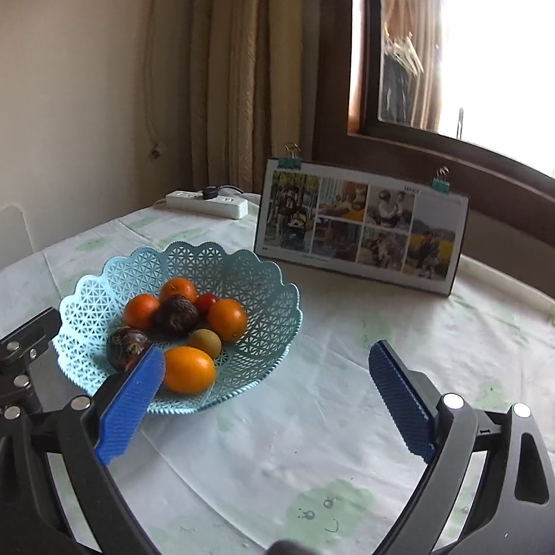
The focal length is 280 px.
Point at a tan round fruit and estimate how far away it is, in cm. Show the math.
Location: (203, 339)
Edges: (191, 334), (221, 350)
Size in pixels = √((221 - 191)² + (350 - 334)²) = 34 px
Physical size ≈ 2.8 cm
Depth = focal length × physical size / size in pixels = 280 × 2.8 / 34 = 23.1 cm
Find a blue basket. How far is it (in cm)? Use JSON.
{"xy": [91, 313], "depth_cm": 22.6}
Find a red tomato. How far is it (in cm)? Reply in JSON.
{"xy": [208, 299], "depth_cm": 27.3}
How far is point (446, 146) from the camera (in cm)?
61.6
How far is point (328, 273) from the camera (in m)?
0.370
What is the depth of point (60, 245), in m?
0.413
